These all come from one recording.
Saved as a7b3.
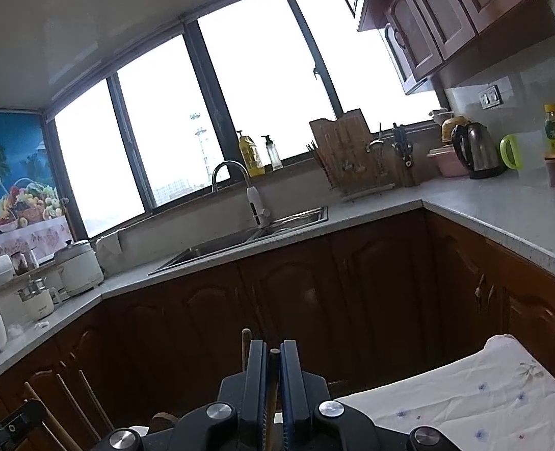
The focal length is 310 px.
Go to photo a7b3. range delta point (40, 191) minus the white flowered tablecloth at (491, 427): 1.34 m
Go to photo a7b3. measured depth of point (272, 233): 1.20 m
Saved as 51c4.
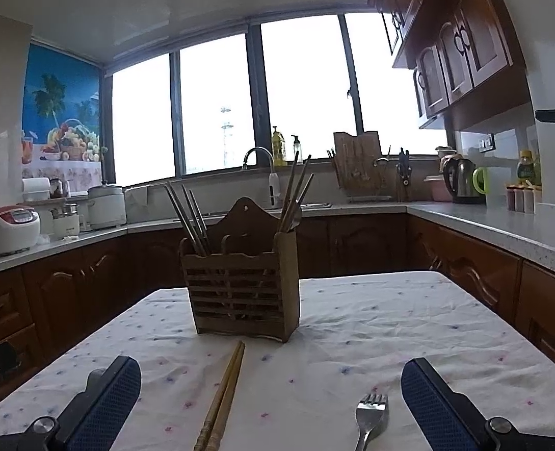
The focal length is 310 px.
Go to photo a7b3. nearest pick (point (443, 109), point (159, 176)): point (443, 109)
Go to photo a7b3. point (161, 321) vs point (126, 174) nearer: point (161, 321)
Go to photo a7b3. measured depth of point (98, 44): 1.39 m
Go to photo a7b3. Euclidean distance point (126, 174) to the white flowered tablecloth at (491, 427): 1.88 m
